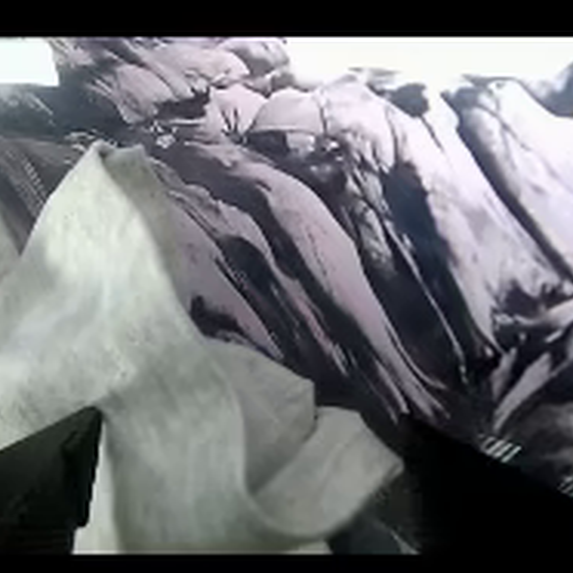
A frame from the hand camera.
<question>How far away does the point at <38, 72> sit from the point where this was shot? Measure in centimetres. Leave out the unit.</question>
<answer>23.7</answer>
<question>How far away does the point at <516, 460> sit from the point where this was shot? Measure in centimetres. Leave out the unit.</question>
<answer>18.1</answer>
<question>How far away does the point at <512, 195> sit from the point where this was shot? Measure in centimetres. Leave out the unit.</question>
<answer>14.9</answer>
